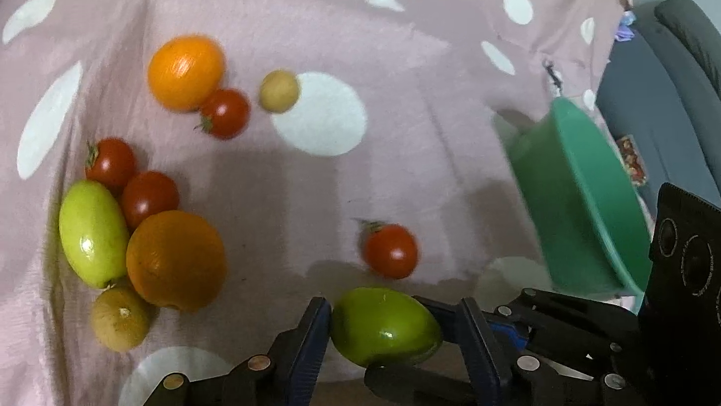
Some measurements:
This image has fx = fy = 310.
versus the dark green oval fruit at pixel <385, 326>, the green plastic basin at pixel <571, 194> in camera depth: farther
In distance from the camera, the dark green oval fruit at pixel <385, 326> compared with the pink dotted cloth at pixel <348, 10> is closer.
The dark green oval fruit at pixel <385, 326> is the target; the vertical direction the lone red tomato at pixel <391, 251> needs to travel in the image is down.
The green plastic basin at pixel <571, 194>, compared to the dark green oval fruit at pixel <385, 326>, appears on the right side in the image.
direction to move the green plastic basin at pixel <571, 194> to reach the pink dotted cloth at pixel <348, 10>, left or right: left
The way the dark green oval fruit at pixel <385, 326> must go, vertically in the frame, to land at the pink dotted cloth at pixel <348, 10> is up.
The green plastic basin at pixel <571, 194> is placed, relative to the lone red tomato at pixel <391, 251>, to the right in this shot.
